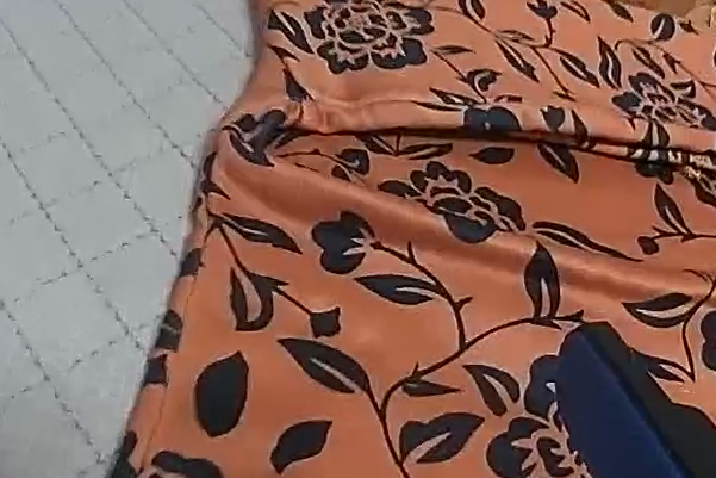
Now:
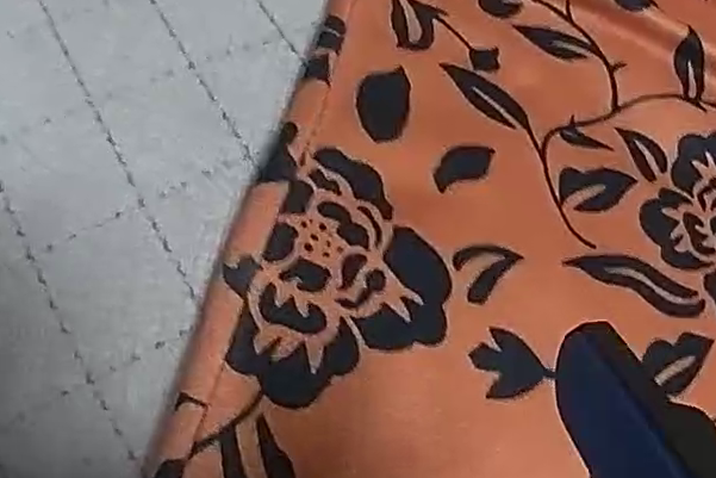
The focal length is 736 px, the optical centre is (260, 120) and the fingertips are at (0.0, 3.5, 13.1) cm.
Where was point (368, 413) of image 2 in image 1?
out of view
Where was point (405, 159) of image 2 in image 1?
[242, 447]
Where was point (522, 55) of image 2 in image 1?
[364, 310]
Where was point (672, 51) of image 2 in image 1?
[521, 273]
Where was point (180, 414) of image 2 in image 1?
out of view
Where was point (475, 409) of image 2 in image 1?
out of view
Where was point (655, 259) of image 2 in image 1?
out of view
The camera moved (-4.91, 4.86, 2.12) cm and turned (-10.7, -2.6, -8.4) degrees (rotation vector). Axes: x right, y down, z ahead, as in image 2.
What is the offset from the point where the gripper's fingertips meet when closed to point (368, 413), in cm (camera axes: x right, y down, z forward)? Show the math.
Match in image 1: out of view, so can't triangulate
Depth ~ 16.5 cm
Right of the camera ~ 2.6 cm
Down from the camera ~ 7.0 cm
From the fingertips = (right, down, depth) - fingertips = (2.6, 7.0, 16.5) - (0.0, 3.5, 13.1) = (2.6, 3.5, 3.4) cm
Between the fingers? no
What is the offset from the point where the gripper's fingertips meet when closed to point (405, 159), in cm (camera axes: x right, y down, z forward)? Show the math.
Match in image 1: (242, 447)
Lens distortion: noticeable, but triangulation still works here
With the camera's turn undone = (242, 447) rotated by (10.7, 2.6, 8.4) degrees = (241, 290)
Parallax in x = 241 - 405 = -164 px
Pixels from centre = 241 - 260 = -19 px
Depth = (focal length * move right - pixels from centre * move ahead) / parallax = (736 * (-4.91) - (-19) * 2.12) / (-164) = (-3613.76 - (-40.28)) / (-164) = -3573.48 / (-164) = 21.8 cm
Right of the camera = (x - centre x) * depth / focal length = (405 - 260) * 21.8 / 736 = 4.3 cm
Down from the camera = (y - centre y) * depth / focal length = (159 - 120) * 21.8 / 736 = 1.2 cm
From the fingertips = (right, down, depth) - fingertips = (4.3, 1.2, 21.8) - (0.0, 3.5, 13.1) = (4.3, -2.3, 8.7) cm
Between the fingers? no
